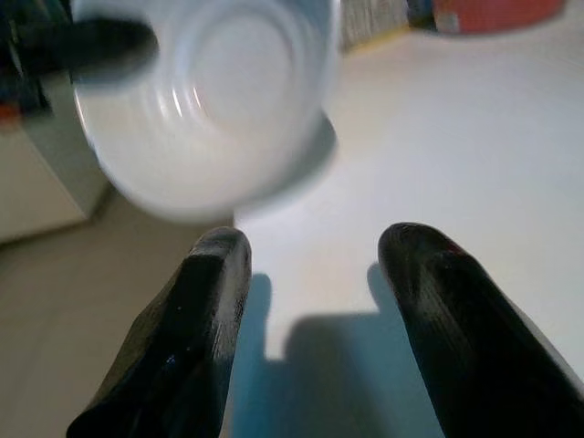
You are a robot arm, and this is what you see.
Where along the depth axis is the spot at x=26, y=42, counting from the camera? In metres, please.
0.197 metres
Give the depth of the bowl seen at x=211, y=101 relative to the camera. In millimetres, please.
236 millimetres
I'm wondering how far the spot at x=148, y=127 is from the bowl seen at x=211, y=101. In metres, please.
0.045 metres
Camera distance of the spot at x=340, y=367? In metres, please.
0.113 metres
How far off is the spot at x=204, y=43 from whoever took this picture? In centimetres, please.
22.7 centimetres
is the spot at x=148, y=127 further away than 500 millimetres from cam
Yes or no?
no
